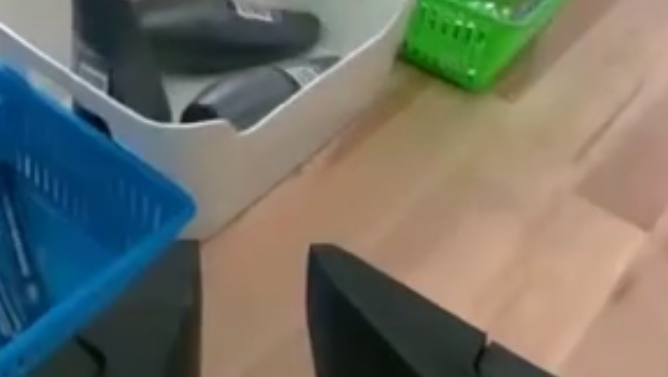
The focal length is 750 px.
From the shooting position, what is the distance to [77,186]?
320 millimetres

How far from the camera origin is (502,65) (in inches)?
17.89

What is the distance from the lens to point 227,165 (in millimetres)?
309

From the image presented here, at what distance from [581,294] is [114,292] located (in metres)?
0.209

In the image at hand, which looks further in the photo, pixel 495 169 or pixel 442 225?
pixel 495 169

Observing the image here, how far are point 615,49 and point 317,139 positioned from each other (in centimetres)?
22.5

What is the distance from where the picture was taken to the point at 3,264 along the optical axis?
30.6 cm

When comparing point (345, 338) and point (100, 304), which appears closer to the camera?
point (345, 338)

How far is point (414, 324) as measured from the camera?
82 mm

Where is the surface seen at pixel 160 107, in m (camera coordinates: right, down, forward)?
(-0.075, -0.035, 0.316)

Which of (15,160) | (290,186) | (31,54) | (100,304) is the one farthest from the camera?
(290,186)

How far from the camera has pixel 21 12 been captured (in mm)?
338

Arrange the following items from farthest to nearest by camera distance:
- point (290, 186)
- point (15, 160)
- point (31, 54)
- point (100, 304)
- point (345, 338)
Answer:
1. point (290, 186)
2. point (15, 160)
3. point (31, 54)
4. point (100, 304)
5. point (345, 338)

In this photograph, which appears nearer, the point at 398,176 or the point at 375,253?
the point at 375,253

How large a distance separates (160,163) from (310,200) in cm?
9.9

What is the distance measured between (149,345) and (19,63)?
0.907 ft

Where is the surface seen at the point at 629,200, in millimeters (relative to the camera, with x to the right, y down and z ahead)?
(143, 5, 405)

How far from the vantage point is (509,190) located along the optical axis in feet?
1.306

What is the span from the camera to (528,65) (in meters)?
0.478

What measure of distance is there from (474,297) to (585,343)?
46 millimetres

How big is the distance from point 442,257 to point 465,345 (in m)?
0.285

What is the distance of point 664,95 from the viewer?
47.3cm

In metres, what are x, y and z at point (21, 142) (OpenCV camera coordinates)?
(-0.147, -0.022, 0.334)
